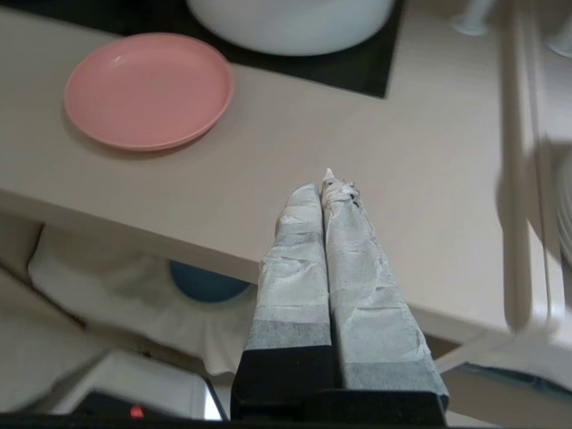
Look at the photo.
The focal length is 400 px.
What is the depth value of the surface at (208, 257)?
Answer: Depth: 38 cm.
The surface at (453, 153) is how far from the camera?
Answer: It's 42 cm away.
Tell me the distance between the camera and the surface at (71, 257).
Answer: Estimated at 79 cm.
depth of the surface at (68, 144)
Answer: The surface at (68, 144) sits about 40 cm away.
